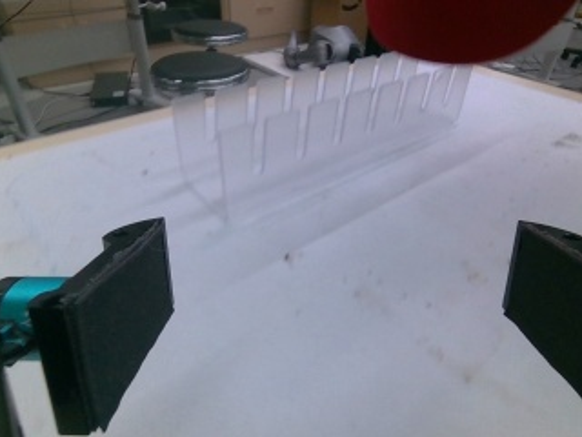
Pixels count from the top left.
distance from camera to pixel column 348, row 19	2774mm
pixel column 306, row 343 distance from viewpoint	204mm
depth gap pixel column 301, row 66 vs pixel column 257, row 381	2348mm
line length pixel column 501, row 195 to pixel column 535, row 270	261mm
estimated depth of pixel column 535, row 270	87mm
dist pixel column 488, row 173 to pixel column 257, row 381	276mm
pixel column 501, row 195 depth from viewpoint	319mm
